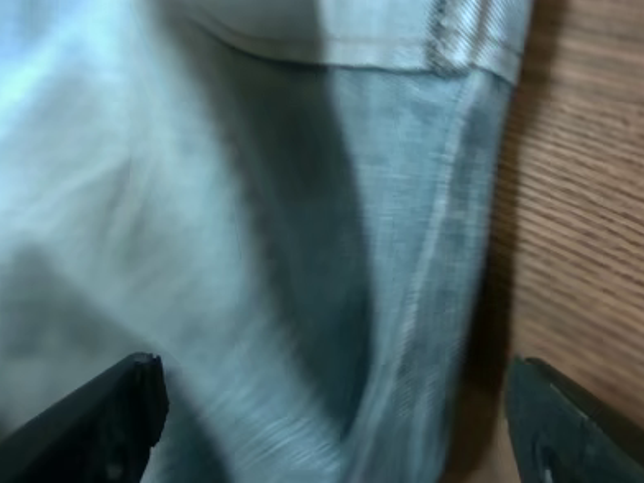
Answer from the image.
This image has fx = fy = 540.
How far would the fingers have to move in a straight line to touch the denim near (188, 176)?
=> about 6.8 centimeters
